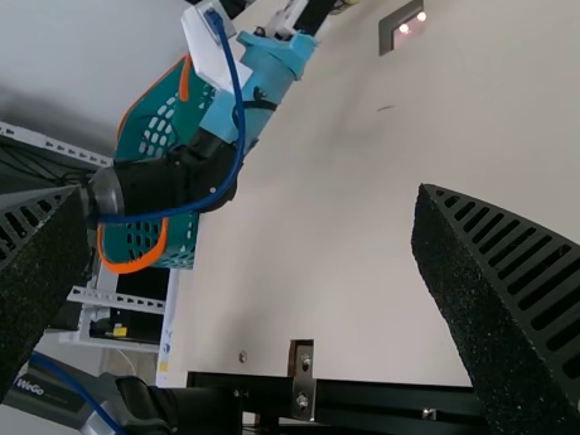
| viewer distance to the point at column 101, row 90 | 1229 millimetres |
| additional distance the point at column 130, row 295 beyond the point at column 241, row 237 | 754 millimetres |
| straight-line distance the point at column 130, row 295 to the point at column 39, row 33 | 752 millimetres |
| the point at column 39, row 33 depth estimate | 1027 millimetres |
